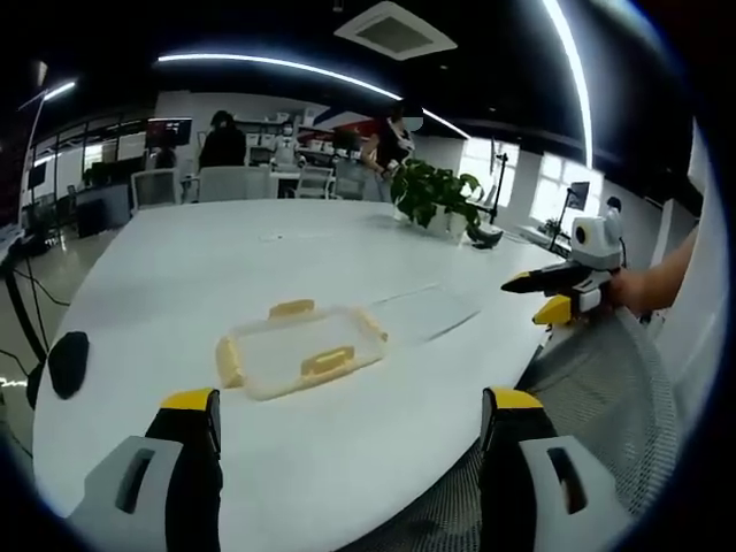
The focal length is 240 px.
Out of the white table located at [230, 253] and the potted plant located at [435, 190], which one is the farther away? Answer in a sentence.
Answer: My answer is the potted plant.
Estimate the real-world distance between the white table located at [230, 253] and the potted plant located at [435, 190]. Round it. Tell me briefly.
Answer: Somewhere around 70 centimetres.
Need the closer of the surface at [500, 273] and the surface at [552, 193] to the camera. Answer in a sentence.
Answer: The surface at [500, 273] is nearer.
